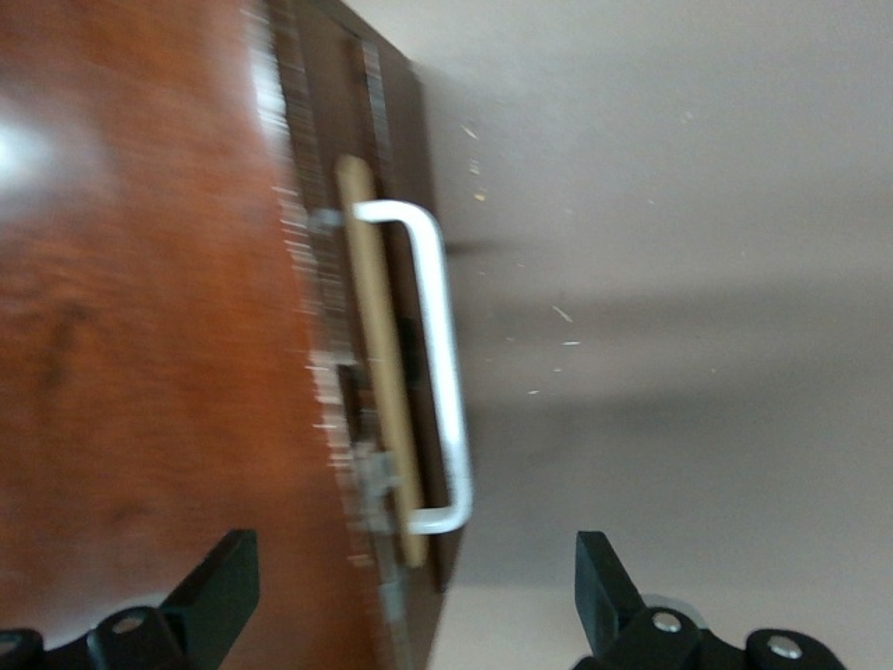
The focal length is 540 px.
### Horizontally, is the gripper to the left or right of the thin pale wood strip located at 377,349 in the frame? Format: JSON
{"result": "right"}

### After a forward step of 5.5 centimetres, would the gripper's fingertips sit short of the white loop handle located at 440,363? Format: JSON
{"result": true}

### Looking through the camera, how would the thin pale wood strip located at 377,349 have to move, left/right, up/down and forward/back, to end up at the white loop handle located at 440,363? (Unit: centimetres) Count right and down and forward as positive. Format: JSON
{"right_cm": 2.8, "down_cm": 0.6, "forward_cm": 0.3}

